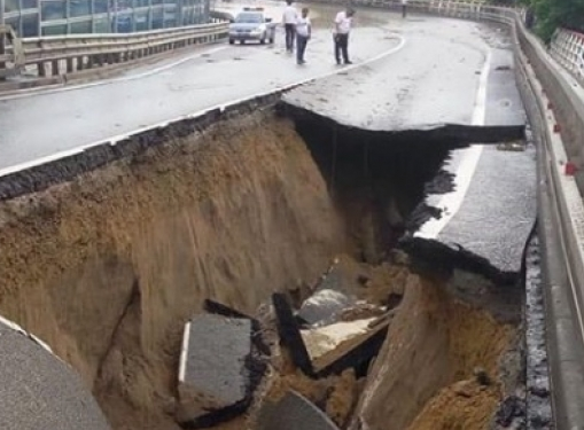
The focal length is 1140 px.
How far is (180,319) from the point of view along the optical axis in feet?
37.3

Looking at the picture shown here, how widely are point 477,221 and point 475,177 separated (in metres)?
2.61

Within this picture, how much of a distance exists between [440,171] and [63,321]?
561cm

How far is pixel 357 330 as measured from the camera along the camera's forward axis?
11.8 meters

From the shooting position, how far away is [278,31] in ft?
168

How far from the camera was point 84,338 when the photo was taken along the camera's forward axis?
954 centimetres

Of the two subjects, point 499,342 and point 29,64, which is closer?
point 499,342

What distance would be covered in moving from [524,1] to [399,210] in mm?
32651

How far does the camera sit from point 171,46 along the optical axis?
36.5 metres

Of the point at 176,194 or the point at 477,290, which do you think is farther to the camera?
the point at 176,194

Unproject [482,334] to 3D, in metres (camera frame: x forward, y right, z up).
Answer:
(8.30, 1.39, -0.87)

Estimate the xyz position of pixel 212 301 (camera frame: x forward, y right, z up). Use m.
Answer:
(12.00, -0.83, -0.91)

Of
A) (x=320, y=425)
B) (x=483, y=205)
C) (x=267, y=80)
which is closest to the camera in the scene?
(x=320, y=425)

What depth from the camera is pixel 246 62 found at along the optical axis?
1183 inches

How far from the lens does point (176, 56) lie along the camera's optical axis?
33.9 metres

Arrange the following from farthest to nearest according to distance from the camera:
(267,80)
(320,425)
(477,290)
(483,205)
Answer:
1. (267,80)
2. (483,205)
3. (477,290)
4. (320,425)

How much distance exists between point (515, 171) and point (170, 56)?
22.1 m

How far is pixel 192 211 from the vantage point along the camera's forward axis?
12574 millimetres

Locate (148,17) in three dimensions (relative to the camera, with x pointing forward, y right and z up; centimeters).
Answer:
(3665, -463, 637)

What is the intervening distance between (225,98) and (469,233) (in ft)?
29.5

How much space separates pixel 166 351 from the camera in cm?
1068

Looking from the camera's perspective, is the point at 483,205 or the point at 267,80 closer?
the point at 483,205

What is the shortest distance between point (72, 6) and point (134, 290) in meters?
19.4
